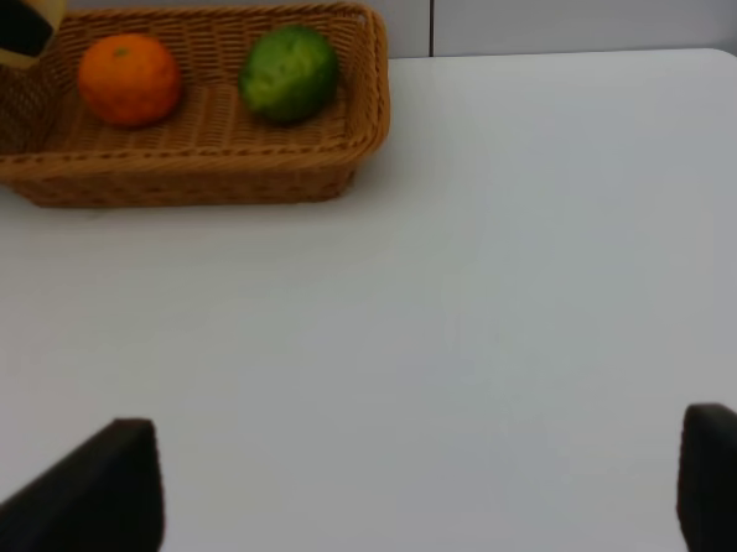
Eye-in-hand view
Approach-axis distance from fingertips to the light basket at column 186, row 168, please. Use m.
0.370
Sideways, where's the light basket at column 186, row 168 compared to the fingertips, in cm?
13.7 to the left
